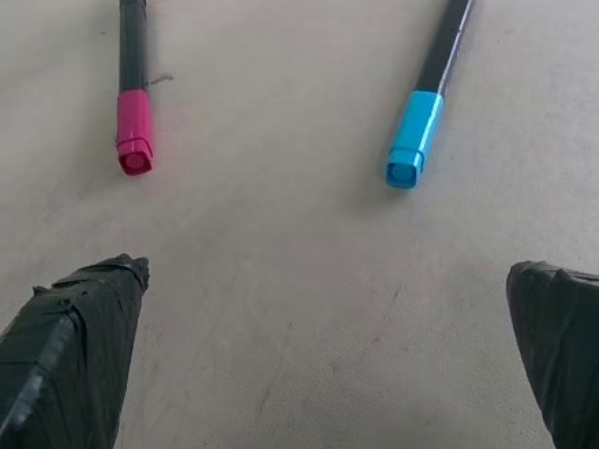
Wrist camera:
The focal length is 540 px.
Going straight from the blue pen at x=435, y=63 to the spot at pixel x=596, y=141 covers 0.052 m.
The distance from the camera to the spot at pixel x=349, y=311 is 0.126 m.
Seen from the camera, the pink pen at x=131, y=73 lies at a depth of 0.185 m.
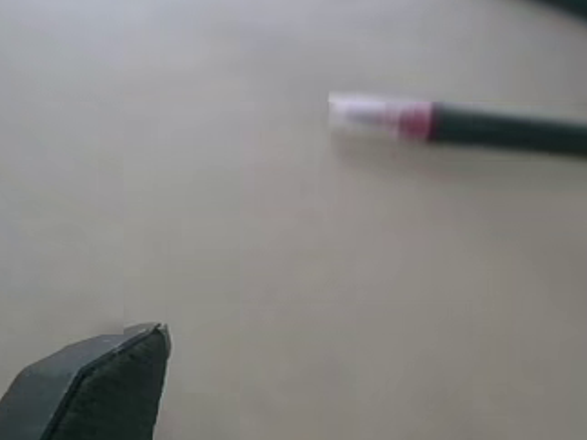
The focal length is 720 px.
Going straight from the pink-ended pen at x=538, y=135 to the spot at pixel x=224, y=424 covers 0.136 m.
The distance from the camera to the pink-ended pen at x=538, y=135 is 0.214 m.
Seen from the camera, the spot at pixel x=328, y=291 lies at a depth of 0.161 m.
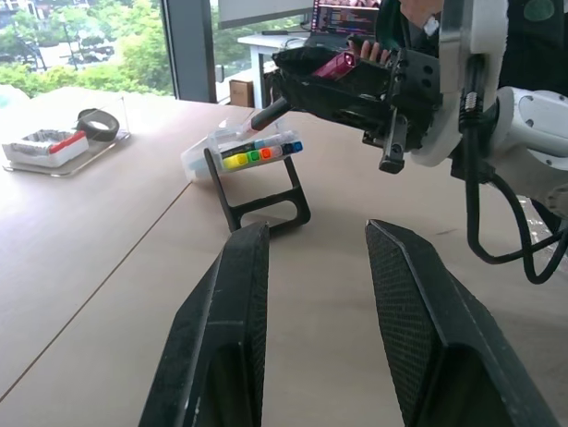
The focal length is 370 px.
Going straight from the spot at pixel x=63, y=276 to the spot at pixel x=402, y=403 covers 0.288 m.
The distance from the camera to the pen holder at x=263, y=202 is 0.334 m.
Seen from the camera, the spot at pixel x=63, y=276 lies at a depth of 0.283 m.
